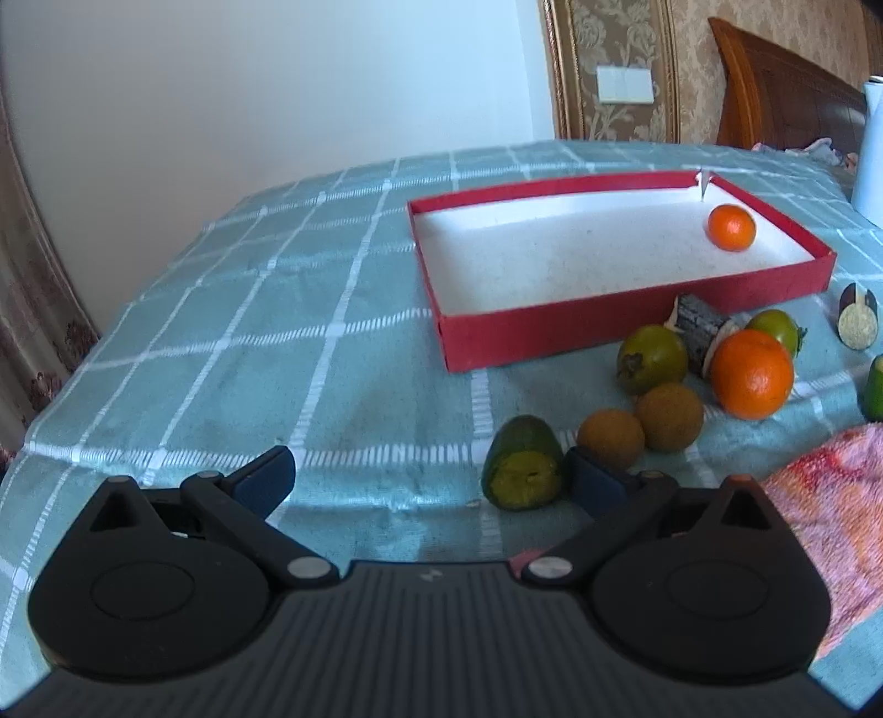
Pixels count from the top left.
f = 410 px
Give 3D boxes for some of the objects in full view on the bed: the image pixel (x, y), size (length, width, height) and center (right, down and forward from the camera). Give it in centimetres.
- green cucumber piece: [521, 470], [2.6, 2.4, 2.9], [2.8, 4.0, 14.1] cm

